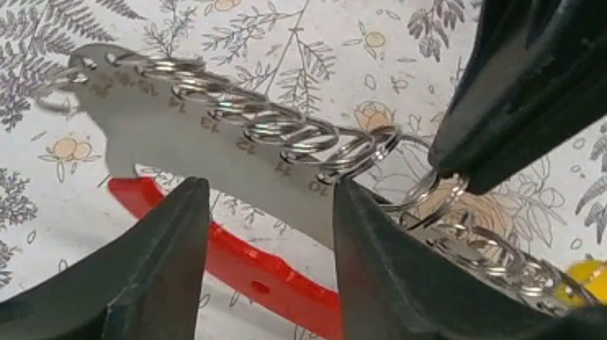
**from the fingertips, is the red strap under 2.6 cm away
True or false?**
False

